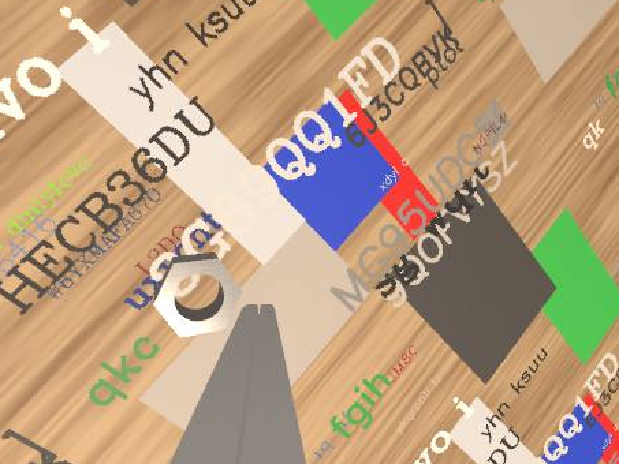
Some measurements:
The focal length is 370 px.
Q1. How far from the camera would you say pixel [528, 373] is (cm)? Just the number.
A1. 20.8

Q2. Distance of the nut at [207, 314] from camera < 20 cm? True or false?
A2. true

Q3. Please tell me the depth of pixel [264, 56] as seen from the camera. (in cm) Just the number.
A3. 13.8

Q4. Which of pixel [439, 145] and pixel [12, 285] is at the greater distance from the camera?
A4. pixel [439, 145]

